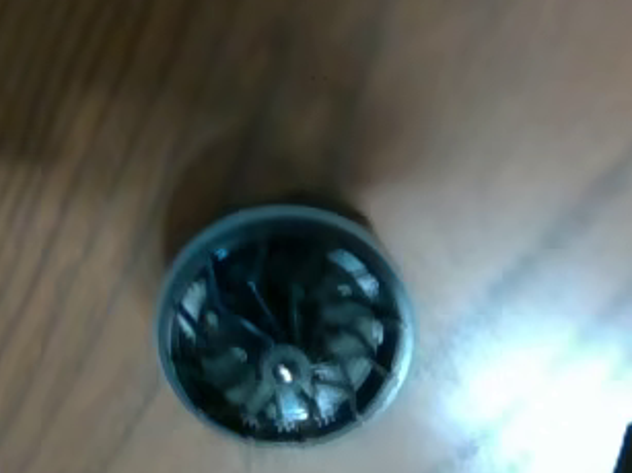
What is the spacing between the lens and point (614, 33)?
14.0 cm

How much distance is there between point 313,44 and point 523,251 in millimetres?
66

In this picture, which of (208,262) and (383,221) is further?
(383,221)

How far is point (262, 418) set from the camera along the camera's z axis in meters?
0.136

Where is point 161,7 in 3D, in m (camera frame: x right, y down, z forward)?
(-0.032, -0.048, 0.137)

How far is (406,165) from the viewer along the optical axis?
0.479ft

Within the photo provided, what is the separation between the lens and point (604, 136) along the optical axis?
0.145 meters

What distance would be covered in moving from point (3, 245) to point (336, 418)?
84 millimetres

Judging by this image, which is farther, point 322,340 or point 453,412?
point 453,412

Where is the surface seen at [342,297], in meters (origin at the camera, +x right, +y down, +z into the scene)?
(0.005, 0.012, 0.130)

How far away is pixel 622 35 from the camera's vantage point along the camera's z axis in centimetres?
14.0

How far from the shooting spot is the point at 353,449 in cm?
16.4

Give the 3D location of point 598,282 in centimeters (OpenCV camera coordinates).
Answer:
(6.4, 1.1, 15.4)

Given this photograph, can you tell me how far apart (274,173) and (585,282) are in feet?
0.246

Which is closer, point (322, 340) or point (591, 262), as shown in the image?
point (322, 340)

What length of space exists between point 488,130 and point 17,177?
0.104 m

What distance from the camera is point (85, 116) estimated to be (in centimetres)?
14.2

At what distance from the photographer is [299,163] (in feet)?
0.477

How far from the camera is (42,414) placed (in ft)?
0.524

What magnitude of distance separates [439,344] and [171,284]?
6.5 cm

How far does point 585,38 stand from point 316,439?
100 millimetres
